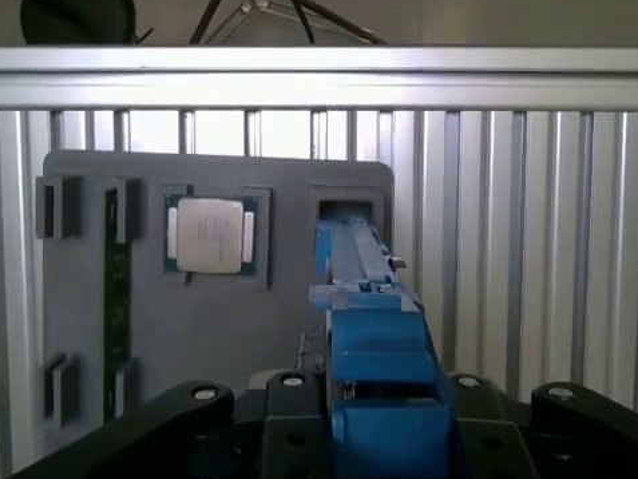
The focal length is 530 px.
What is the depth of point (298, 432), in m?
0.090
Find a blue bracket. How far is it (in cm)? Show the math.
Location: (388, 383)
Edges: (330, 359), (430, 343)
Size in the image = √((430 − 330)² + (359 − 343)²) = 101 px
Physical size ≈ 2.2 cm
Distance = focal length × physical size ÷ size in the image = 530 × 2.2 ÷ 101 = 11.5 cm
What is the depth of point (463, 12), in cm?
111.6
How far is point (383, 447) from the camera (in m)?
0.096
